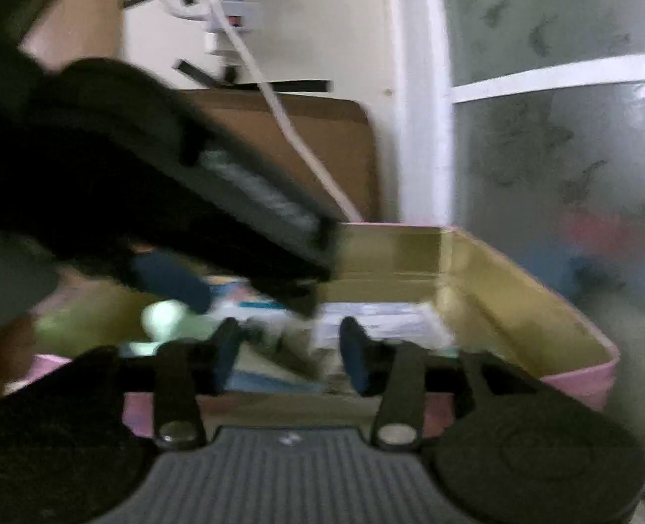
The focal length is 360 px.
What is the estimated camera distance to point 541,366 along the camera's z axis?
20.9cm

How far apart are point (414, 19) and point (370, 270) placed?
0.378m

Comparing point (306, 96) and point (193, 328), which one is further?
point (306, 96)

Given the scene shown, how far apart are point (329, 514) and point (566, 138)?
1.227 feet

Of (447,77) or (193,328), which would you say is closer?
(193,328)

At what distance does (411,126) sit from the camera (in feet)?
1.651

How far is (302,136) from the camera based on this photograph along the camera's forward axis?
46.3 cm

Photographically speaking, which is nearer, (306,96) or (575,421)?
(575,421)

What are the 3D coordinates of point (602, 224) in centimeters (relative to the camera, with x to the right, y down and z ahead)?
(25.5, -2.8, 26.1)

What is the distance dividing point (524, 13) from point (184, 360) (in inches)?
17.37

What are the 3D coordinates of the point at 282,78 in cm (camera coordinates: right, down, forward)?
(-5.3, -26.0, 47.7)

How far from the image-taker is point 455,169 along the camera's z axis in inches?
19.11

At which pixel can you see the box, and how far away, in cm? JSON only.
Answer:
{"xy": [520, 287], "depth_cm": 25.4}

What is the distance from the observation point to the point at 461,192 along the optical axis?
0.480m

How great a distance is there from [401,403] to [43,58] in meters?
0.596

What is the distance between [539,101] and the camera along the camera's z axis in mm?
311

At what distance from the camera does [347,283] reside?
16.68 inches

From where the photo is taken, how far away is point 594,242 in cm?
27.2
